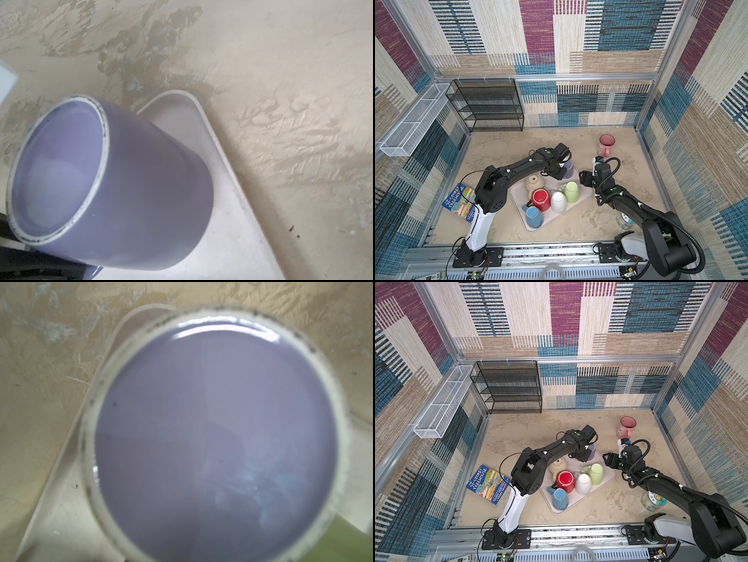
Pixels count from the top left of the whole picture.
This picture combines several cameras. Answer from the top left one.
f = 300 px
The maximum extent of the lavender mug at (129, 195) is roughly 4 inches.
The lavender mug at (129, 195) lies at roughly 6 inches from the camera.
